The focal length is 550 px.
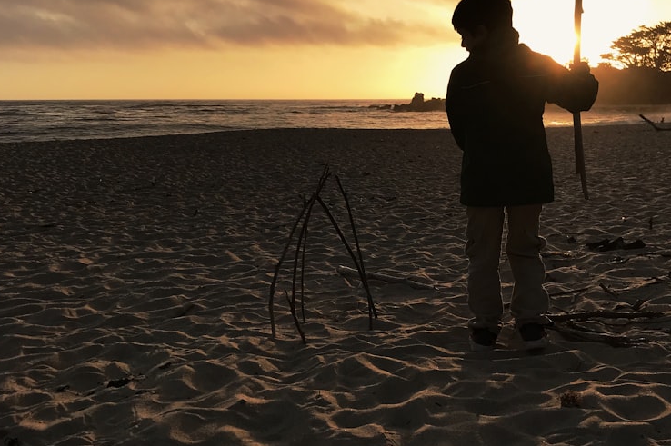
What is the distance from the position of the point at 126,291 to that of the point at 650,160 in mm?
13341

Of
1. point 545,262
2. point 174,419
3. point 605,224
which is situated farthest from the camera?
point 605,224

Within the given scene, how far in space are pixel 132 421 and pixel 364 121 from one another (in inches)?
1710

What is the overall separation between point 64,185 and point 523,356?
11157mm

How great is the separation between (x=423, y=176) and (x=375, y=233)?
576 centimetres

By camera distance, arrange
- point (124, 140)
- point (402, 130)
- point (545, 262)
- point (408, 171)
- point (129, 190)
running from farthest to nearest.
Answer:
point (402, 130), point (124, 140), point (408, 171), point (129, 190), point (545, 262)

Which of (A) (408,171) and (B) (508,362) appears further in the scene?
(A) (408,171)

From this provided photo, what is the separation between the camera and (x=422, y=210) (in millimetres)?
9123

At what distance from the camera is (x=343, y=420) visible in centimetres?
297

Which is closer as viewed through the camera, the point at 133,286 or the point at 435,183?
the point at 133,286

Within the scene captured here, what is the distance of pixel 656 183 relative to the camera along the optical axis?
34.0 ft

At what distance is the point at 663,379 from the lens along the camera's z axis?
3161 millimetres

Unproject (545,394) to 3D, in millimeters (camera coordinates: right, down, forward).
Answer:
(1168, 951, 3060)

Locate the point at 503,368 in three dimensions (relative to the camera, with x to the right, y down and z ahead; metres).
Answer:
(1.05, 0.91, 3.46)

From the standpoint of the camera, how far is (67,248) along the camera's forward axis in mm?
7243

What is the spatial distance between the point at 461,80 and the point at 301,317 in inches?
92.9

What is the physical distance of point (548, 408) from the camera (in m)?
2.89

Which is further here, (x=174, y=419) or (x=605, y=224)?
(x=605, y=224)

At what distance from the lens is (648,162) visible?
13561 millimetres

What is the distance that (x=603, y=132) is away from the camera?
25.1m

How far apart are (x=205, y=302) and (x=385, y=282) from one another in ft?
5.66

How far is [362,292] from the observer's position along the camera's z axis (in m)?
5.38

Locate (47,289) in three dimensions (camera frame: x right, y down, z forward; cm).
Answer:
(-285, 65, 562)
